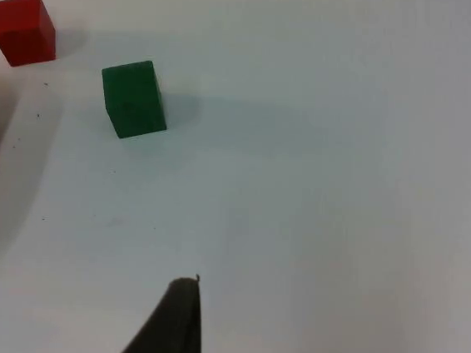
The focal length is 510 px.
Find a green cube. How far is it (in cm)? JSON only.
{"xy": [132, 99], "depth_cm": 45.7}
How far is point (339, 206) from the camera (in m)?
0.449
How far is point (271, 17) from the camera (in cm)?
57.1
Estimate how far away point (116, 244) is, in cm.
44.2
